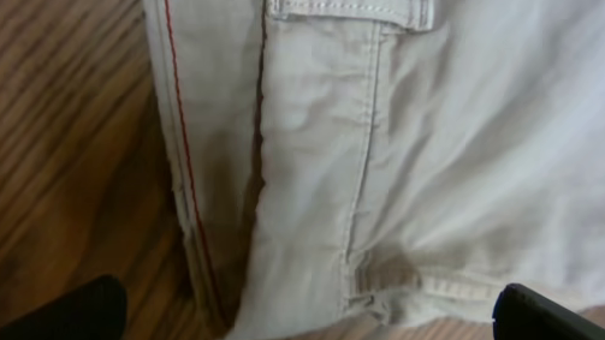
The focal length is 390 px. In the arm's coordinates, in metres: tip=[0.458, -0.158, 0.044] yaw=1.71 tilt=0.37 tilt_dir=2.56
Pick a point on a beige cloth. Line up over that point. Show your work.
Beige cloth: pixel (478, 79)
Spot straight below the gripper: (285, 245)
Offset right in the image ≈ 0.070 m
Offset up in the image ≈ 0.054 m
Image right, in the arm's axes = (cos(yaw), sin(yaw)) = (cos(1.71), sin(1.71)) = (-0.139, 0.990)
Image up, in the arm's axes = (-sin(yaw), cos(yaw)) = (-0.990, -0.139)
Move = offset right · image right + offset up · image up = 0.070 · (-0.139, 0.990) + 0.054 · (-0.990, -0.139) = (-0.063, 0.062) m
New position = tip + move = (0.458, -0.158) + (-0.063, 0.062) = (0.395, -0.096) m
Distance to move = √((-0.063)² + 0.062²) = 0.088 m
Lined up already (within 0.02 m)? 0.088 ≥ 0.02, so no
